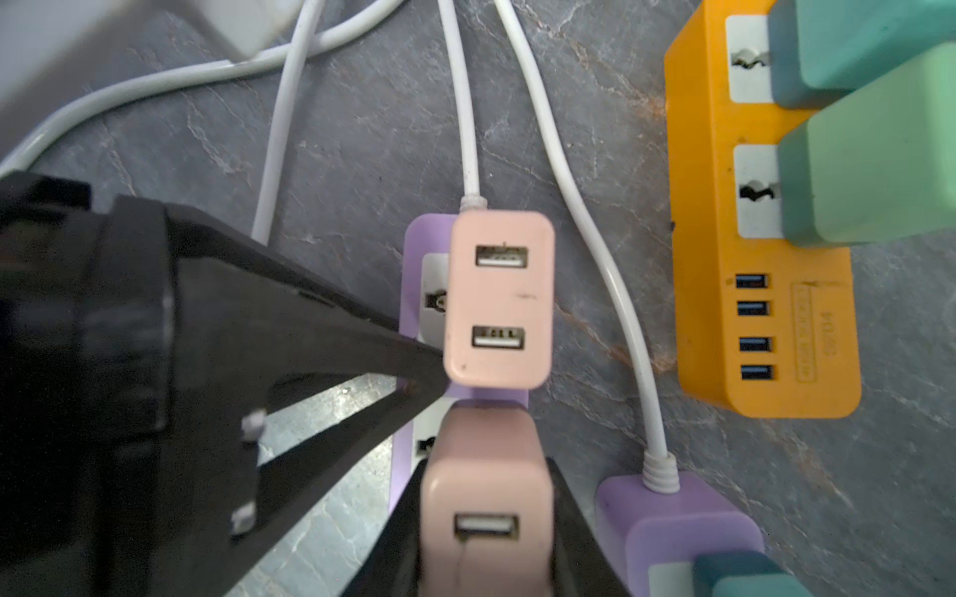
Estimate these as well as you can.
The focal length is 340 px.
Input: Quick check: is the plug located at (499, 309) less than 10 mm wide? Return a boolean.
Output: false
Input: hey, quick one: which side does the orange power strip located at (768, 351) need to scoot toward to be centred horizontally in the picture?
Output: left
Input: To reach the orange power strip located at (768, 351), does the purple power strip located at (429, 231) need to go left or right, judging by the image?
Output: right
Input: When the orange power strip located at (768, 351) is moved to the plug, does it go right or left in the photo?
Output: left
